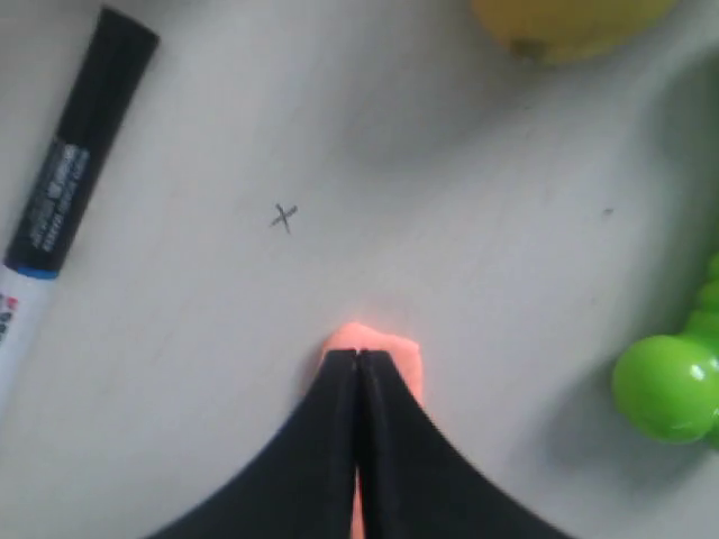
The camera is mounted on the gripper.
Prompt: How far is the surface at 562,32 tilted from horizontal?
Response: 64°

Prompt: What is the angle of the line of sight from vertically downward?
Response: 12°

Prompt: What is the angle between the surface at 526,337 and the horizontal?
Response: 0°

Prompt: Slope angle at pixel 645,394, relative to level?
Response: 56°

